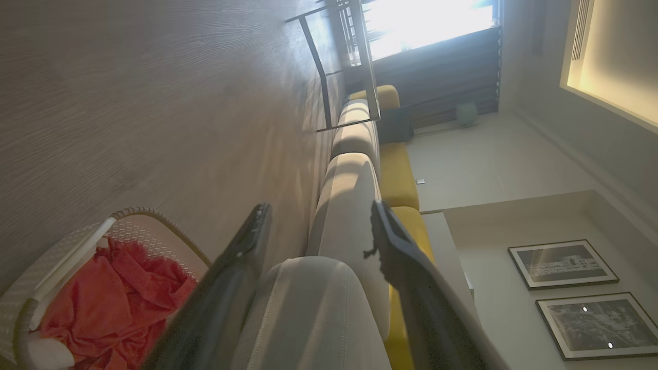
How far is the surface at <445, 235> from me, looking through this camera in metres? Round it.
Estimated at 2.3 metres.
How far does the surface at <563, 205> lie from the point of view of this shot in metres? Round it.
It's 2.5 metres away.
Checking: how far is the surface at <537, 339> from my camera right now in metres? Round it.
Depth: 1.8 metres.
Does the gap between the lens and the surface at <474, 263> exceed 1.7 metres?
yes
